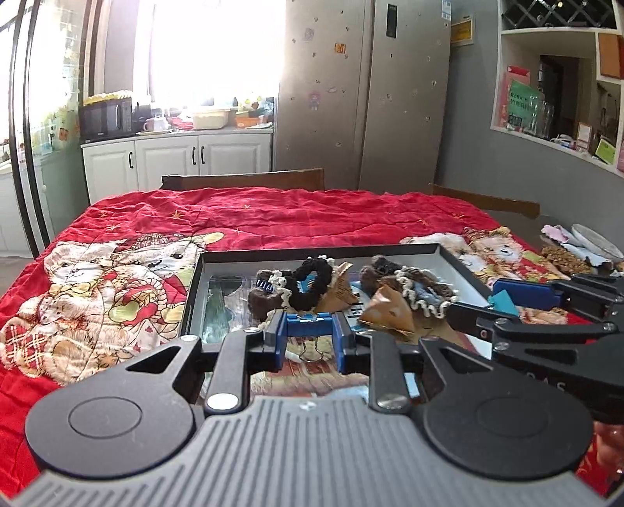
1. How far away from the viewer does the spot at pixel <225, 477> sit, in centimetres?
Depth: 3.7 cm.
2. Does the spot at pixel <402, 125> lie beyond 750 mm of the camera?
yep
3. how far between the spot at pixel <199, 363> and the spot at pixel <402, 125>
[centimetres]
My estimate is 156.9 cm.
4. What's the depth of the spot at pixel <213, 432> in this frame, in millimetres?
Close to 48 mm.
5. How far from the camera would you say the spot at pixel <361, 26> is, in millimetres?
1115 mm from the camera.
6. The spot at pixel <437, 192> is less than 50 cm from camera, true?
nope
